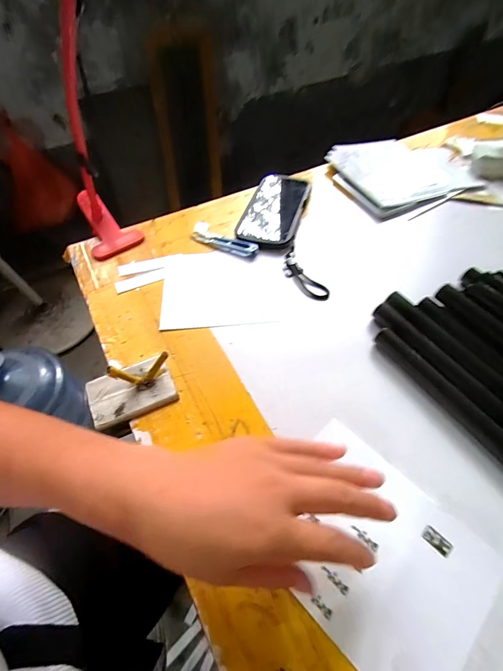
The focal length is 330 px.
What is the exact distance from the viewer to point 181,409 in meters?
0.325

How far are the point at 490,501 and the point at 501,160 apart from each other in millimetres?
534

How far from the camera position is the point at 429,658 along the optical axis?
0.721ft

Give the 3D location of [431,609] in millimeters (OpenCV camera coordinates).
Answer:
(127, 194, 237)

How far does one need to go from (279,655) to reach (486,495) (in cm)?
20.2

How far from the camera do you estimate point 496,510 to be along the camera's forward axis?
0.891 ft

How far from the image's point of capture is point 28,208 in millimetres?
1210

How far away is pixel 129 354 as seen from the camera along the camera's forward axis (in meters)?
0.361

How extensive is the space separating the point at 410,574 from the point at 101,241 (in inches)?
19.62

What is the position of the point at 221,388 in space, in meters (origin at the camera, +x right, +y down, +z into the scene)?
(-0.030, 0.054, 0.337)

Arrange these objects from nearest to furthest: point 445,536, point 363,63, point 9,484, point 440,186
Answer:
point 9,484 → point 445,536 → point 440,186 → point 363,63

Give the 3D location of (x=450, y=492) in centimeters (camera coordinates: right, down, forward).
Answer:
(16.7, 13.2, 28.1)

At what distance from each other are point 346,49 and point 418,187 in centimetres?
127.4

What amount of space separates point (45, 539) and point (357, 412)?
1.445 ft

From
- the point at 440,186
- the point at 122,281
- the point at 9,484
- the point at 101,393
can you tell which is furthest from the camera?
the point at 440,186

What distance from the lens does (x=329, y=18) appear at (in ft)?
4.084

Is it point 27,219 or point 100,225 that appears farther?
point 27,219

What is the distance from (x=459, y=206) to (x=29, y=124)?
1.317 metres

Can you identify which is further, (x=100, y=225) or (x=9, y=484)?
(x=100, y=225)

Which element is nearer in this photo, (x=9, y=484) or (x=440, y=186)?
(x=9, y=484)

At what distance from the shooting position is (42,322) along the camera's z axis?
1.198m

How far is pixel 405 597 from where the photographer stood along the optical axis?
9.50 inches

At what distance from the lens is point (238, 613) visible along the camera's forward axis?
0.236 meters
